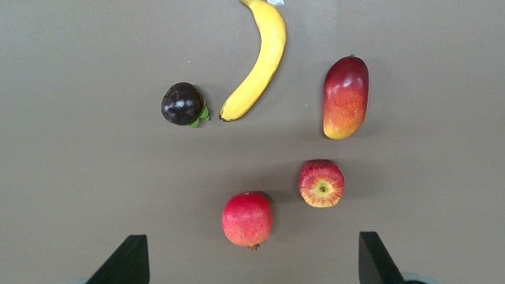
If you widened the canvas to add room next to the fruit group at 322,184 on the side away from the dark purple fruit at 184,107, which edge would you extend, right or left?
right
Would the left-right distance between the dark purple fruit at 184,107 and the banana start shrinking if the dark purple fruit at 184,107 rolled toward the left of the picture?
no
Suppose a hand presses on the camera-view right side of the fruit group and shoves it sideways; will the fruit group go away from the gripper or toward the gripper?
toward the gripper
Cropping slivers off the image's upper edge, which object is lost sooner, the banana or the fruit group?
the banana
